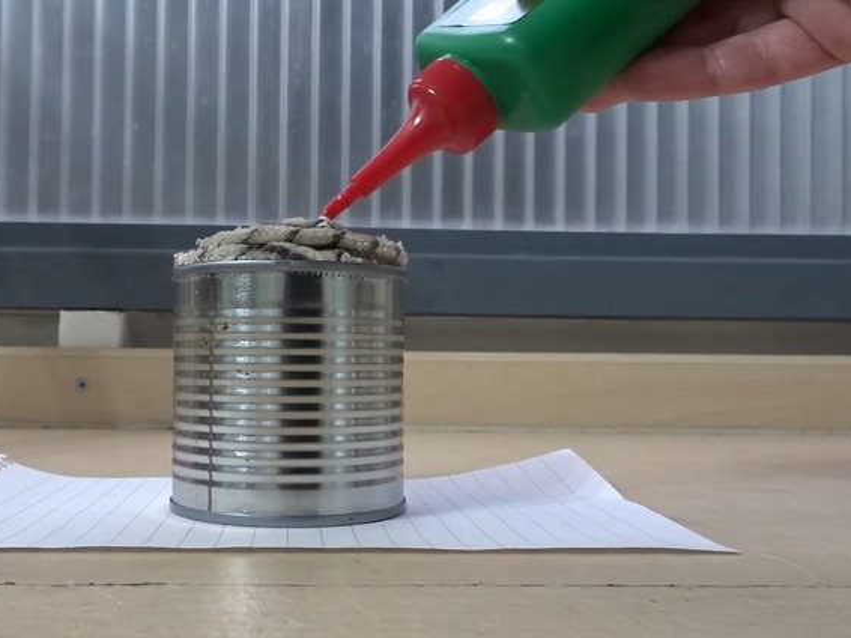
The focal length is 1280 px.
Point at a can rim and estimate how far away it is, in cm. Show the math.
Position in the image: (287, 268)
Edge pixels: (176, 268), (405, 268)
Size in pixels = 405 - 176 = 229 px
Actual size ~ 7.1 cm
Depth = focal length * actual size / size in pixels = 1280 * 7.1 / 229 = 39.7 cm
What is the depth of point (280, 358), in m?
0.398
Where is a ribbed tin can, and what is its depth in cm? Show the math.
Position in the image: (289, 393)
Edge pixels: (286, 261), (286, 525)
Size in pixels = 525 - 261 = 264 px
Actual size ~ 8.3 cm
Depth = focal length * actual size / size in pixels = 1280 * 8.3 / 264 = 40.2 cm
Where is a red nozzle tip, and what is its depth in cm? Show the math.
Position in the image: (427, 128)
Edge pixels: (327, 217), (481, 83)
Size in pixels = sqrt((481 - 327)**2 + (217 - 83)**2) = 204 px
Actual size ~ 6.8 cm
Depth = focal length * actual size / size in pixels = 1280 * 6.8 / 204 = 42.7 cm
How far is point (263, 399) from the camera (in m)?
0.398
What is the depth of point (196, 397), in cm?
41.4
